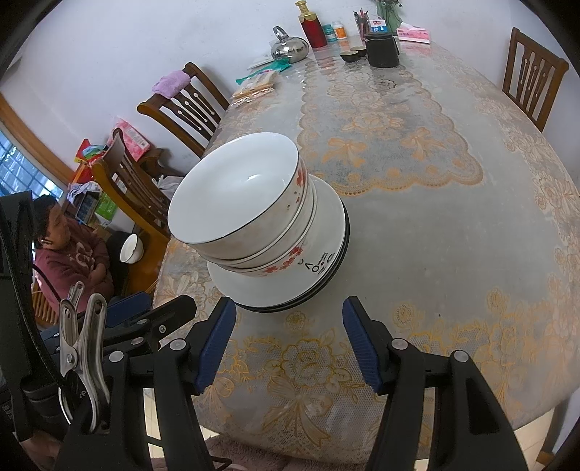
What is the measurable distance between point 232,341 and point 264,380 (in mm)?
65

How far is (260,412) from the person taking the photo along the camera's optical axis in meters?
0.203

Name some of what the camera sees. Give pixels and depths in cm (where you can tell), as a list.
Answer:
- seated person (69,249)
- white bowl (131,248): 89.4 cm

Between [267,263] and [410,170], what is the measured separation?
242 millimetres

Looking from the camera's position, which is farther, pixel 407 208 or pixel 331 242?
pixel 407 208

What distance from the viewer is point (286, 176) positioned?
0.149 m

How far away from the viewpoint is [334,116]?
38.6 cm

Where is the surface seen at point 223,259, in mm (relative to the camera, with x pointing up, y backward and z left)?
(-11, -160, 50)

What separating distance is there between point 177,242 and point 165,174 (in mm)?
1541

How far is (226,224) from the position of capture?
147 mm

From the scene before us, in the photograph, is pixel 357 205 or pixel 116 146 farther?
pixel 116 146

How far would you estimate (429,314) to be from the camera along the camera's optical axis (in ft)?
0.624

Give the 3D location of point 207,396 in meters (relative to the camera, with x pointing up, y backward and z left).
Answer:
(-0.204, -0.231, 0.111)

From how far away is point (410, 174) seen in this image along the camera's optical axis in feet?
0.884

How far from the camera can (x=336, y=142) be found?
1.141 feet

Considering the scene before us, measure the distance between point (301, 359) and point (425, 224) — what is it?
21.2 centimetres

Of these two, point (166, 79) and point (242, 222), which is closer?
point (242, 222)

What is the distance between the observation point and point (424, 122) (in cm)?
30.2
